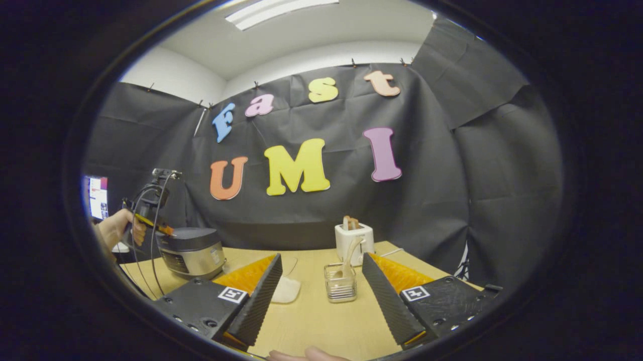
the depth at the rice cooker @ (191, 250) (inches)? 14.3 in
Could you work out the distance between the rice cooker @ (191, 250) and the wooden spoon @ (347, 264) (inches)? 18.3 in
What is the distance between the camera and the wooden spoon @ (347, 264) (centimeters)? 37.7 cm
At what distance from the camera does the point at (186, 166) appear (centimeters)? 95.4 cm
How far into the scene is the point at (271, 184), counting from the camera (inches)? 34.5 in
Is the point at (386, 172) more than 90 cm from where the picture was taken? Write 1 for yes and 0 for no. 0
